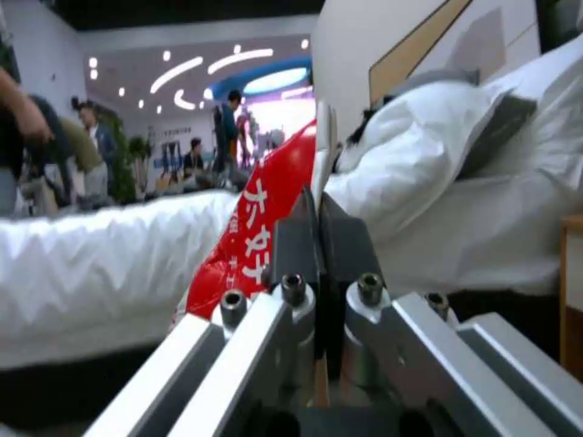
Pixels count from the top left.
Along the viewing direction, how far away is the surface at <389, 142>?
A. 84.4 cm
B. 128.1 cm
A.
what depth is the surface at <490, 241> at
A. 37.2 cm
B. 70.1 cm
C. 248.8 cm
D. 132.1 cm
B.
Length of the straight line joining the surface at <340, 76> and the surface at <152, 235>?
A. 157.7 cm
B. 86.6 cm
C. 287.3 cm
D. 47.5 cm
C.
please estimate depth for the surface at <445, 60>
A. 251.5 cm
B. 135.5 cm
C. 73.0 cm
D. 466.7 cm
B.
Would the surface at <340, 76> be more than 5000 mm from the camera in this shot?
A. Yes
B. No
B.
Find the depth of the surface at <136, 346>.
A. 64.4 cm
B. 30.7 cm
A.
